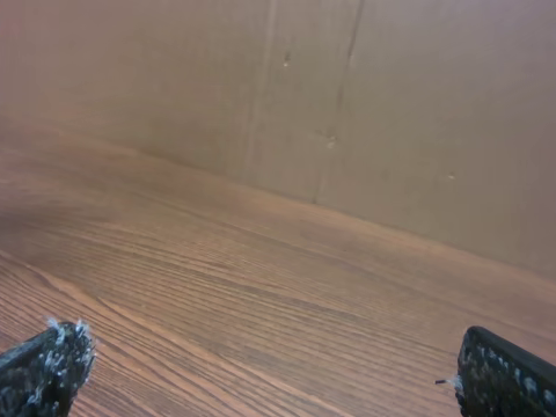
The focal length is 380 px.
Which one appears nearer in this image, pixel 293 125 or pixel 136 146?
pixel 293 125

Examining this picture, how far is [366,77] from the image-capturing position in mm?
566

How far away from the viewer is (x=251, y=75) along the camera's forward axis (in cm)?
63.2

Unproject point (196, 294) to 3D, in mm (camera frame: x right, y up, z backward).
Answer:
(-85, -90, -393)

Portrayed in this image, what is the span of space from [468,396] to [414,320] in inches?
13.69

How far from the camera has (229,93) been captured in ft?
2.153

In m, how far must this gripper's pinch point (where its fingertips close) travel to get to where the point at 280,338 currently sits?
0.275

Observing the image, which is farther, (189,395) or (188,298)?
(188,298)

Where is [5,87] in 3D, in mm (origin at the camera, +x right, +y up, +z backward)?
(-630, 280, -858)

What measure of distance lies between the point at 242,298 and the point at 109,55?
58.7 centimetres

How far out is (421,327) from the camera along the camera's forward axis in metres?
0.402

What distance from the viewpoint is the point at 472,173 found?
554mm

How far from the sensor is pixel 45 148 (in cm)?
69.5

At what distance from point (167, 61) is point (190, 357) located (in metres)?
0.551

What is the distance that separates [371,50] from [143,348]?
0.492 m

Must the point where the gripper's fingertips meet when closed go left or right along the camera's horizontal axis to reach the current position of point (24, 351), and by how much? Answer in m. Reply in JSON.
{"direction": "left", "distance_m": 0.051}

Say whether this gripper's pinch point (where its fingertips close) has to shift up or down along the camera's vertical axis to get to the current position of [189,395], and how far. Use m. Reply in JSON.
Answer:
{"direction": "down", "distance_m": 0.109}

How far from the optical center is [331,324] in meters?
0.386

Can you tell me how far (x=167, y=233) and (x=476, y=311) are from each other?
396 millimetres

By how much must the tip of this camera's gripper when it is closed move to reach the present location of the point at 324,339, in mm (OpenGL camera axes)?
(46, -93, -268)

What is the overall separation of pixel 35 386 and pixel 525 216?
24.58 inches

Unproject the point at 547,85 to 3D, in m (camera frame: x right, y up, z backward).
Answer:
(0.353, 0.162, -0.487)

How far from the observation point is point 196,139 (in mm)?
712

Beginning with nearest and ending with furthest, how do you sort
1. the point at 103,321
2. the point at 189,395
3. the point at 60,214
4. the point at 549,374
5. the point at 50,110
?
the point at 549,374 < the point at 189,395 < the point at 103,321 < the point at 60,214 < the point at 50,110

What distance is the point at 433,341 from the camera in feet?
1.268

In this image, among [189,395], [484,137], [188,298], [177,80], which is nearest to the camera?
[189,395]

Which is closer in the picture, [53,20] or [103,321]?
[103,321]
